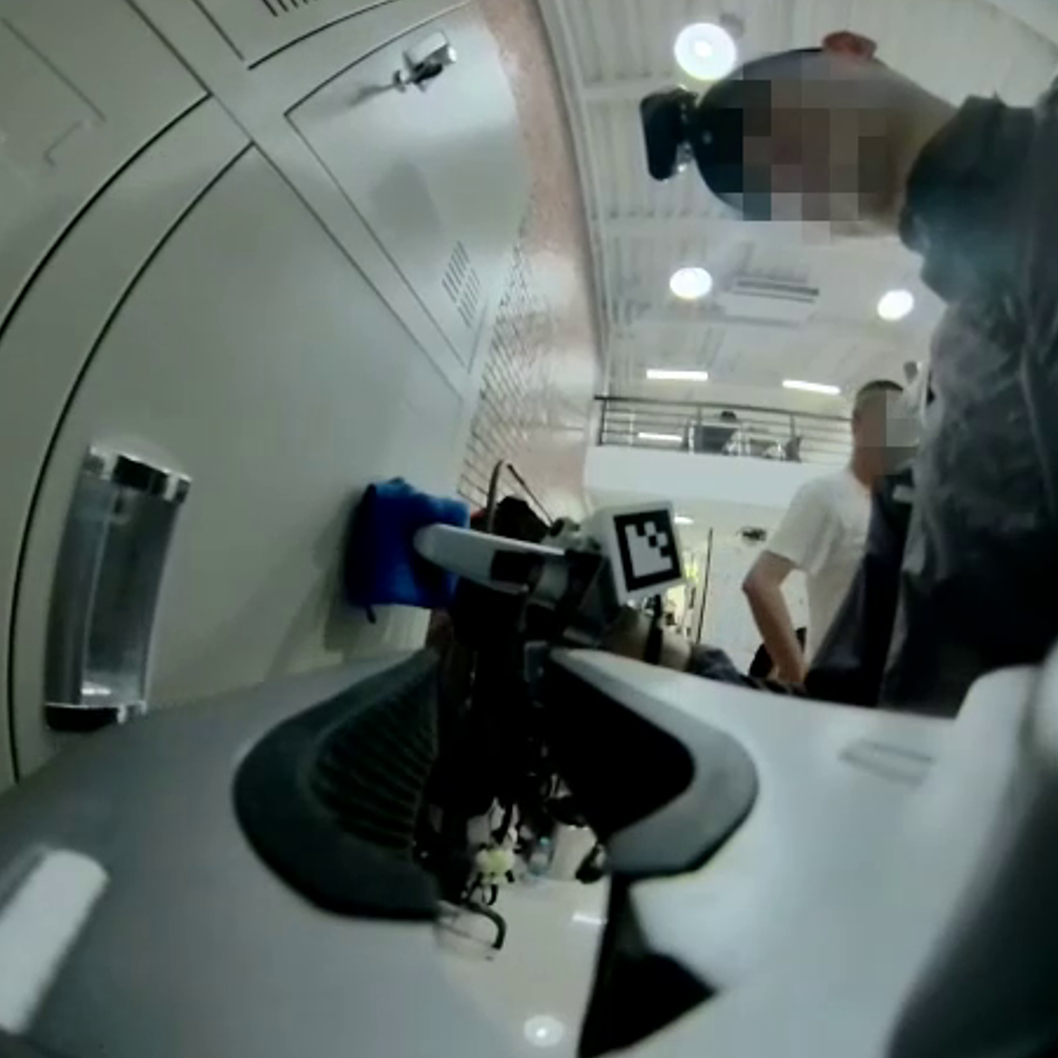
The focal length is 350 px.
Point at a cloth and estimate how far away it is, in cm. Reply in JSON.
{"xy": [389, 546], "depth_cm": 21.7}
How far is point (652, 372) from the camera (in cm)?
498.0
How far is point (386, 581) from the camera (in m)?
0.210
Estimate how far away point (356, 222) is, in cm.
17.4
